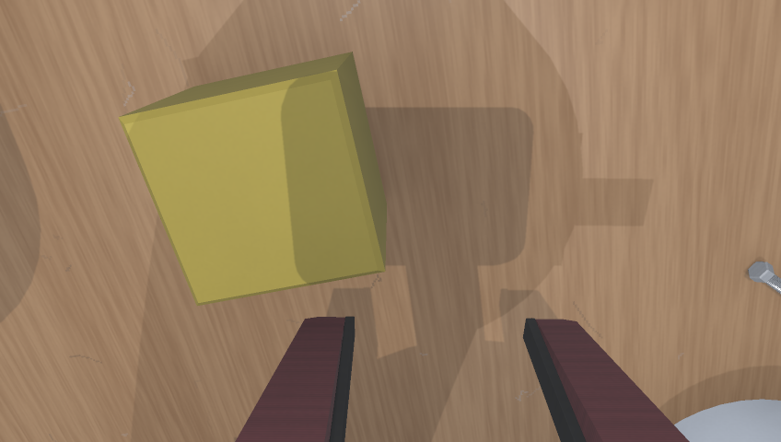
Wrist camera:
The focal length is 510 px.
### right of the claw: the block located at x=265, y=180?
no

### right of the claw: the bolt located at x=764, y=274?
yes

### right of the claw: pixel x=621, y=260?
yes

